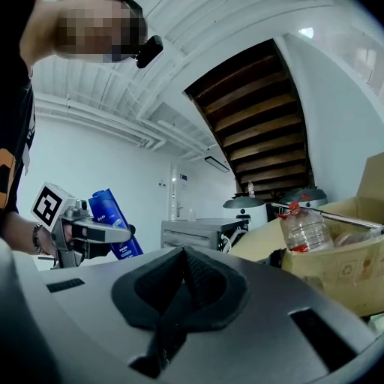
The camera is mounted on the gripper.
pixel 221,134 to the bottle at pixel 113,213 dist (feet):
6.1
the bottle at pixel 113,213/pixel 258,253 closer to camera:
bottle at pixel 113,213
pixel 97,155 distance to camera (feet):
5.0
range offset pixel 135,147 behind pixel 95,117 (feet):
2.8
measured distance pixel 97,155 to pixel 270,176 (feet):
9.9
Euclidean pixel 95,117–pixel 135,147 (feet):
3.1
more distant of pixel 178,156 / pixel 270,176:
pixel 178,156
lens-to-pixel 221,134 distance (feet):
5.4
